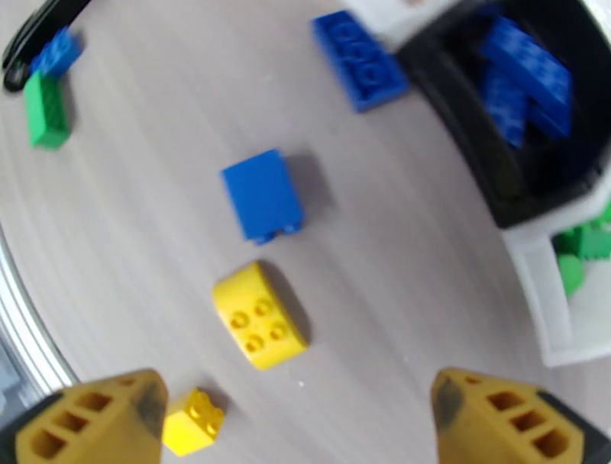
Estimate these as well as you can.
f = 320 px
Q1. What's the move from fingertips to the blue brick at x=372, y=78, per gripper axis? Use inches.
A1. right 1.5 in, then up 3.5 in, then forward 5.1 in

Q2. Range to the yellow brick at x=255, y=317? Use inches.
A2. 6.8 in

Q3. The small green studded plastic brick at x=47, y=121: nearer than 4 in to the end effector's fingertips? Return a boolean.
A3. false

